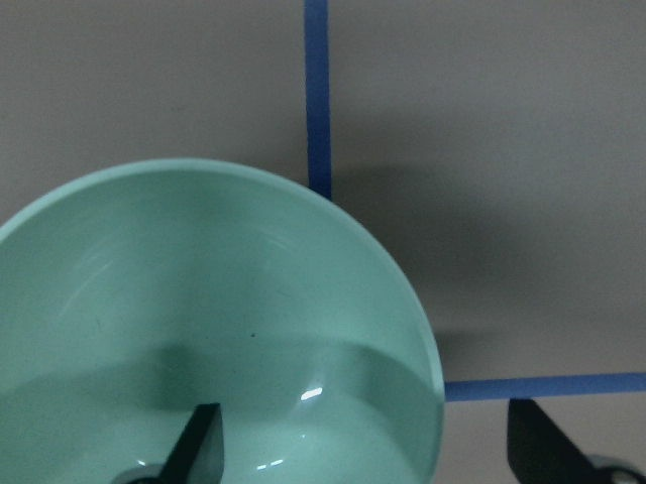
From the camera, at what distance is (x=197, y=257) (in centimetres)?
17.9

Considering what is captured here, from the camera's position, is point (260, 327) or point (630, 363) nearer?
point (260, 327)

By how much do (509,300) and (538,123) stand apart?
0.248 feet

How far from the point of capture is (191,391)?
18.9cm

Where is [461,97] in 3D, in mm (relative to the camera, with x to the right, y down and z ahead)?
(52, -57, 189)

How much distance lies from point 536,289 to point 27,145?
21.5cm

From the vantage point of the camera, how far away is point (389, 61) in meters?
0.183

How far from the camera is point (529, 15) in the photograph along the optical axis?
0.182 metres

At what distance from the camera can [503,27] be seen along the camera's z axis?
182 millimetres

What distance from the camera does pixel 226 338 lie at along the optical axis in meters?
0.187

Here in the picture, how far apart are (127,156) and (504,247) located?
0.520ft

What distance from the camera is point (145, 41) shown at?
6.95 inches

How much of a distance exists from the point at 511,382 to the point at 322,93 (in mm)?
150

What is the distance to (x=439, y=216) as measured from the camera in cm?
19.8

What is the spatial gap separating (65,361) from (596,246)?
217 millimetres

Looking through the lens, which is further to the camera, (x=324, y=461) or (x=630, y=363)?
(x=630, y=363)

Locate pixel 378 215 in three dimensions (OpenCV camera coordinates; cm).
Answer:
(1.9, -1.0, 19.7)

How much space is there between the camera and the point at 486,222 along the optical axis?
7.85 inches

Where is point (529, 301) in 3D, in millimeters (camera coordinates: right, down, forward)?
(86, 27, 205)

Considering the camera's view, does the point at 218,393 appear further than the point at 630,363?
No
